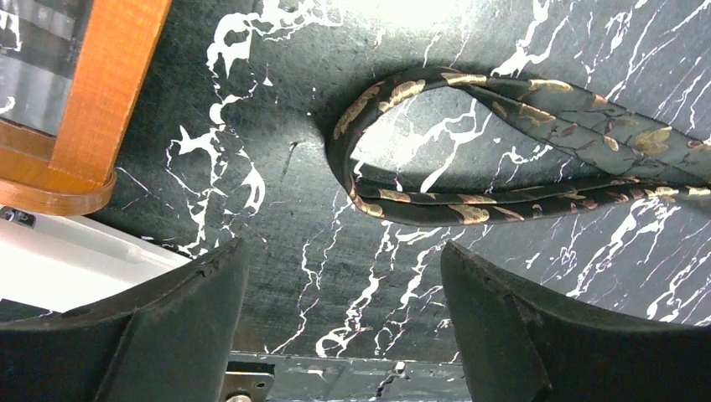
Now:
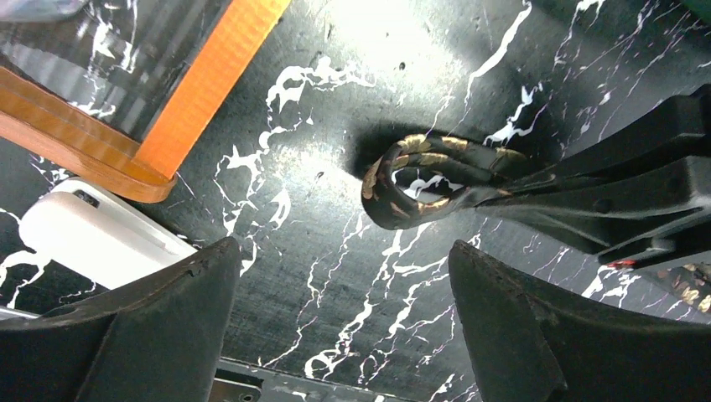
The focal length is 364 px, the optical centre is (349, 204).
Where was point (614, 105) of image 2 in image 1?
[653, 6]
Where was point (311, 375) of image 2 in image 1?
[324, 354]
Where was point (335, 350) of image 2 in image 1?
[345, 328]
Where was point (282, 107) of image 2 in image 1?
[230, 70]
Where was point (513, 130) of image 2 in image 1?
[525, 57]
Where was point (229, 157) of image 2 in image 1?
[178, 141]
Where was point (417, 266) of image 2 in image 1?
[423, 232]
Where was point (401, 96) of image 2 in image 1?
[378, 34]
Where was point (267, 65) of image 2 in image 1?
[197, 17]
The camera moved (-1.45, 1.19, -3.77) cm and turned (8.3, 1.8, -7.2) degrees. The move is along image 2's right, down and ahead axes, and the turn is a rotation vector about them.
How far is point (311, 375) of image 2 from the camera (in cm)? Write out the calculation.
Match in image 1: (324, 354)
Lens distortion: small
With the camera's turn undone = (324, 354) rotated by (-8.3, -1.8, 7.2) degrees = (287, 415)
Disparity in y = 415 - 375 = 40 px
Pixels from centre = 415 - 204 = 211 px
Depth = (focal length * move down - pixels from centre * move ahead) / disparity = (364 * 1.19 - 211 * (-3.77)) / 40 = (433.16 - (-795.47)) / 40 = 1228.63 / 40 = 30.7 cm
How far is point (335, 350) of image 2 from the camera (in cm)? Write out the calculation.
Match in image 1: (345, 328)
Lens distortion: small
With the camera's turn undone = (345, 328) rotated by (-8.3, -1.8, 7.2) degrees = (313, 388)
Disparity in y = 388 - 350 = 38 px
Pixels from centre = 388 - 204 = 184 px
Depth = (focal length * move down - pixels from centre * move ahead) / disparity = (364 * 1.19 - 184 * (-3.77)) / 38 = (433.16 - (-693.68)) / 38 = 1126.84 / 38 = 29.7 cm
